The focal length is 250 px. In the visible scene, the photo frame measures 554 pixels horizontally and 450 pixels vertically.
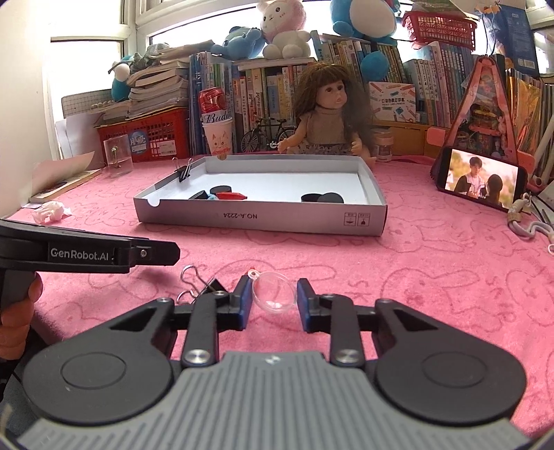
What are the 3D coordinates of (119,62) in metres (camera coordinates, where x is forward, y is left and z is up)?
(0.627, 0.515, 0.530)

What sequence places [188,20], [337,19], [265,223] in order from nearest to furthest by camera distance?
[265,223], [337,19], [188,20]

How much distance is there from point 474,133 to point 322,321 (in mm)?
450

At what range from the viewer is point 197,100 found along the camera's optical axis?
0.586 metres

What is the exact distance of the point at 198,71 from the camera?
0.599 meters

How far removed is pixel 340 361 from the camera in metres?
0.055

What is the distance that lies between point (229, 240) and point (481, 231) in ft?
1.004

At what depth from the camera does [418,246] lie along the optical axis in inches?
9.19

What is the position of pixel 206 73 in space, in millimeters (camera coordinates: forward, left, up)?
(601, 182, 398)

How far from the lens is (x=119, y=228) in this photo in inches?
12.07

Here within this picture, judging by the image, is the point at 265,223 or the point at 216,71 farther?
the point at 216,71

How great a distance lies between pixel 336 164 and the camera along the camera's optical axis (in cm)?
45.1

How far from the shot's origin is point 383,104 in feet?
1.758

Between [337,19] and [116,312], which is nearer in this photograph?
[116,312]

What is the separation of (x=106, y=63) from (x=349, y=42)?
88.5cm

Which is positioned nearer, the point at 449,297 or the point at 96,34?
the point at 449,297

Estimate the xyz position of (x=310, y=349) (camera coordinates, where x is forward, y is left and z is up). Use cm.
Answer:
(14.4, -2.2, -7.9)

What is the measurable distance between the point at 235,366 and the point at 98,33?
44.44 inches

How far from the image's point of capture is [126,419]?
32 millimetres

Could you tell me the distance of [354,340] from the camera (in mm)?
64

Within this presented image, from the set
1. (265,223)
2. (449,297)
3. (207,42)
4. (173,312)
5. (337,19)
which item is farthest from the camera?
(207,42)

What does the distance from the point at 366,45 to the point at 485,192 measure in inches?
18.69

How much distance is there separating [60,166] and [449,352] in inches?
31.83
